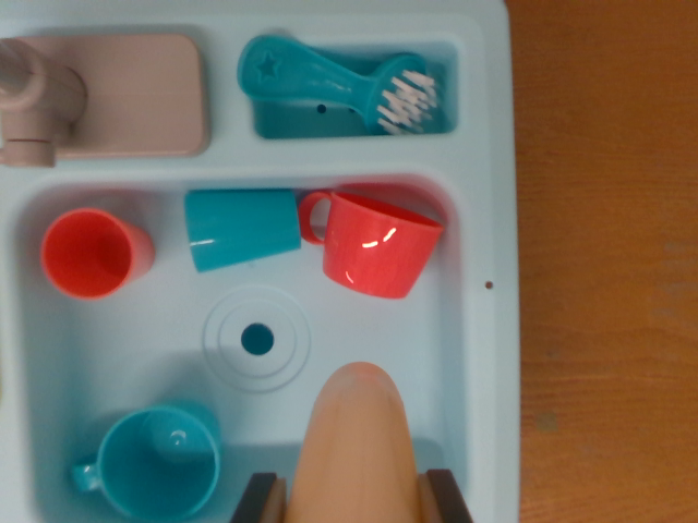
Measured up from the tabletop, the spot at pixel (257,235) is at 6.5 centimeters.
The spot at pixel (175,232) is 3.5 centimeters above the tabletop.
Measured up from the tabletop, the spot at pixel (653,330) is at 0.0 centimeters.
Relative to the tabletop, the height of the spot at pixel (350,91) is 8.4 centimeters.
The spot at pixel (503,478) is 10.0 centimeters above the tabletop.
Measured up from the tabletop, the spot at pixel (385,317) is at 3.5 centimeters.
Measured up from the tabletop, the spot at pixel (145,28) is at 9.3 centimeters.
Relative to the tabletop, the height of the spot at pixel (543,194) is 0.0 centimeters.
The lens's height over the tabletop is 39.4 centimeters.
